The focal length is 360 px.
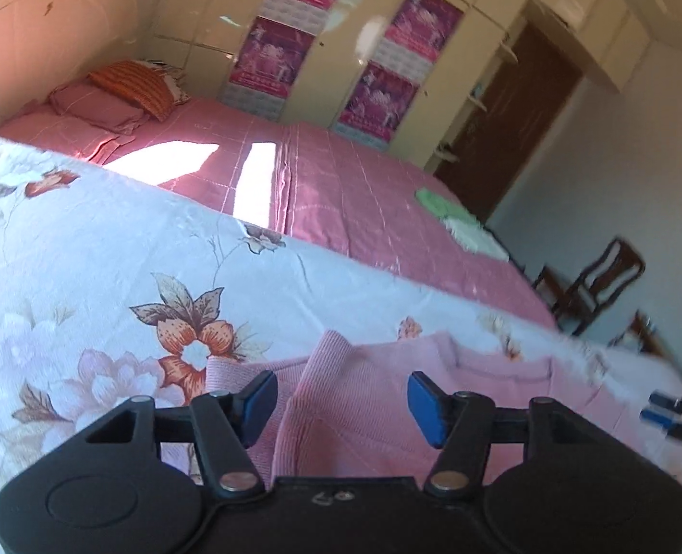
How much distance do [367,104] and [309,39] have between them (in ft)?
1.871

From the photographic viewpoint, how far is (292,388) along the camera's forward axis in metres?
0.188

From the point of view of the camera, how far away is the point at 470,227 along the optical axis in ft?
4.635

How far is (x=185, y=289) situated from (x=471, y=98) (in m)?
2.676

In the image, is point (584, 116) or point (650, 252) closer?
point (650, 252)

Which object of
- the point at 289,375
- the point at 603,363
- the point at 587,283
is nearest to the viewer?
the point at 289,375

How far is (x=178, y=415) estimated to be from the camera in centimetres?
8.6

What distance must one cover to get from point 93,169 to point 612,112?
343.8cm

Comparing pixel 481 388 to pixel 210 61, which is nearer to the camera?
pixel 481 388

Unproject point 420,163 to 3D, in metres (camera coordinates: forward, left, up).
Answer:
(2.423, -0.564, 0.810)

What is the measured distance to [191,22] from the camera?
5.097 ft

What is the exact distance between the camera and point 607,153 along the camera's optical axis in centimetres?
221.5

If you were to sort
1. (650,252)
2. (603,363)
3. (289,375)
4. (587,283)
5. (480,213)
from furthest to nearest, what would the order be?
(480,213)
(587,283)
(650,252)
(603,363)
(289,375)

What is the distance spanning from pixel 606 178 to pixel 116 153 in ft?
10.265

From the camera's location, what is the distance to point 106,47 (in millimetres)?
1057

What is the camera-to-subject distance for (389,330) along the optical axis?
0.900 ft

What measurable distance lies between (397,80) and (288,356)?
2.253m

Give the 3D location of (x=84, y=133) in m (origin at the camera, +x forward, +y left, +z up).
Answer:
(0.793, 0.750, 0.431)

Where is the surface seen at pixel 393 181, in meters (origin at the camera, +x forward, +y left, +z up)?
(1.482, -0.222, 0.406)

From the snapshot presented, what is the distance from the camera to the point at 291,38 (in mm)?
1751

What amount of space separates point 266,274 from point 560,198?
3.195 metres

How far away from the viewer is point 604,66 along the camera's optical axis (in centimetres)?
191.9

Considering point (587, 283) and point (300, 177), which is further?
point (587, 283)
